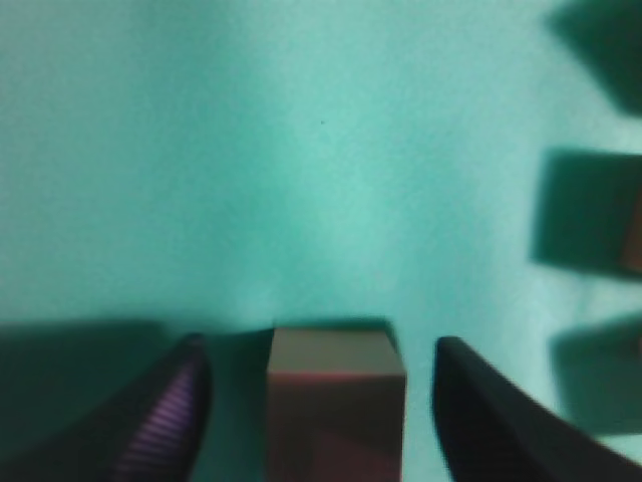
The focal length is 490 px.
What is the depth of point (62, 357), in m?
0.13
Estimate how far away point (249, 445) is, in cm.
13.7
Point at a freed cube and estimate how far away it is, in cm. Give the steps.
Location: (335, 381)
Endpoints: (268, 405), (404, 405)
Size in pixels = 404 - 268 = 136 px
Physical size ≈ 2.9 cm
Distance = focal length × physical size / size in pixels = 490 × 2.9 / 136 = 10.4 cm
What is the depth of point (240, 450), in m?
0.14
